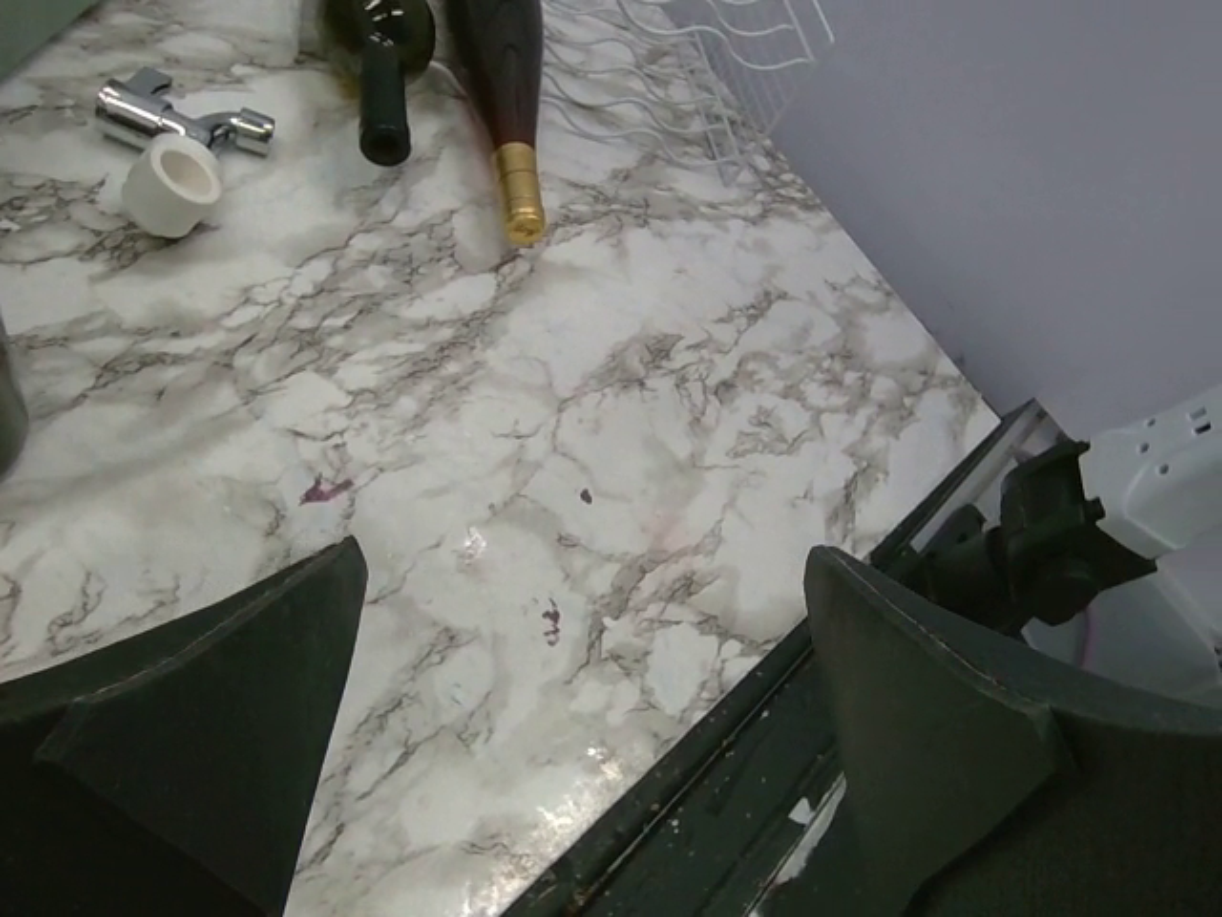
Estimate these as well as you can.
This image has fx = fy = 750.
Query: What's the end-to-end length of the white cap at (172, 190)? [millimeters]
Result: approx. 52 mm
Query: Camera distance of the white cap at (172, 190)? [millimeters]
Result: approx. 351 mm
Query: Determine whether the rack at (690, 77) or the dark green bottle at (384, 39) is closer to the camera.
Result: the dark green bottle
